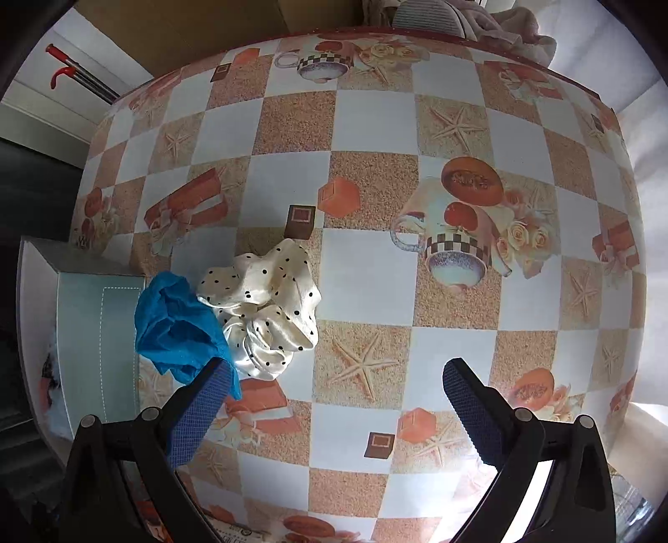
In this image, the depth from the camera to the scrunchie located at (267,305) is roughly 14.1 centimetres.
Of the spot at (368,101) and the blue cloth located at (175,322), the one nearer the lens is the blue cloth located at (175,322).
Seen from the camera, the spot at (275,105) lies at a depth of 18.0 centimetres.
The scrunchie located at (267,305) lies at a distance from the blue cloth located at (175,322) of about 5.9 centimetres.
